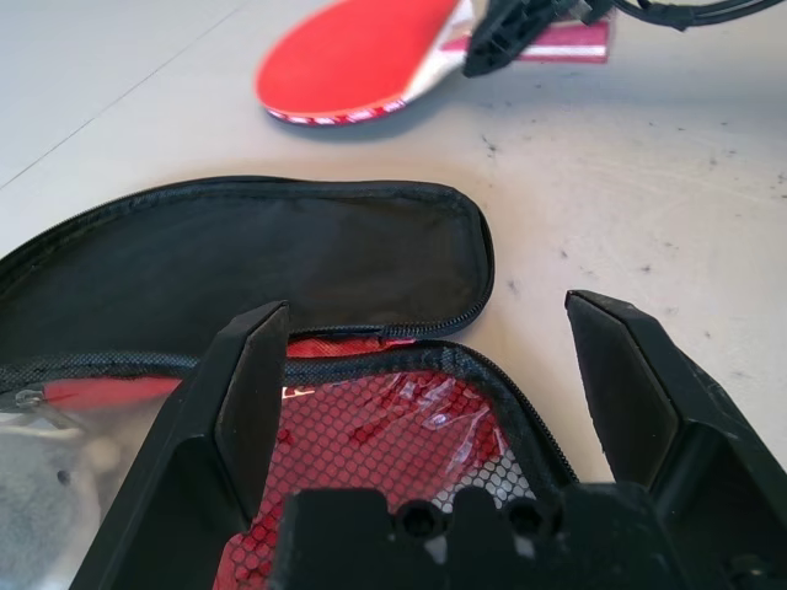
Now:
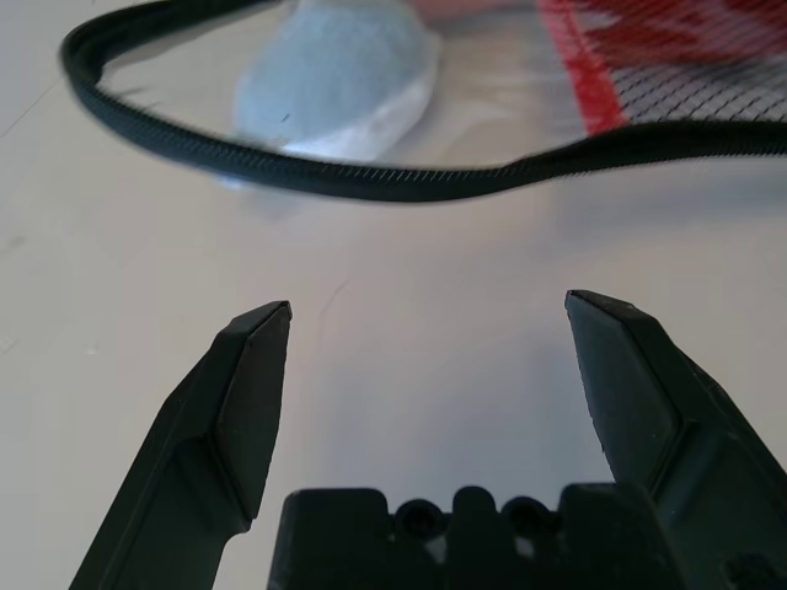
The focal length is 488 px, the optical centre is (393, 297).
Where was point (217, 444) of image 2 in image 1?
on the gripper
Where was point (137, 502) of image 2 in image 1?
on the gripper
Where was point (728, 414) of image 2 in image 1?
on the gripper
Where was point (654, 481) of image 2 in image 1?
on the gripper
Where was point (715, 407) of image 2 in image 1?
on the gripper
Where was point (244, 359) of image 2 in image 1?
on the gripper
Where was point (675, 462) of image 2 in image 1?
on the gripper
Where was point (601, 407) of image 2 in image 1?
on the gripper
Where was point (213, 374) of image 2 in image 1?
on the gripper
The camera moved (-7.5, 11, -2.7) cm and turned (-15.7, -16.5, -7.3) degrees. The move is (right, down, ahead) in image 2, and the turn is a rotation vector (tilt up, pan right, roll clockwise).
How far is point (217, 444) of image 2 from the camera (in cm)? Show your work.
Match in image 1: it moves with the camera, so can't triangulate
Depth by eye ≈ 7.7 cm
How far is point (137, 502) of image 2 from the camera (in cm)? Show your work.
Match in image 1: it moves with the camera, so can't triangulate
Depth by eye ≈ 6.6 cm
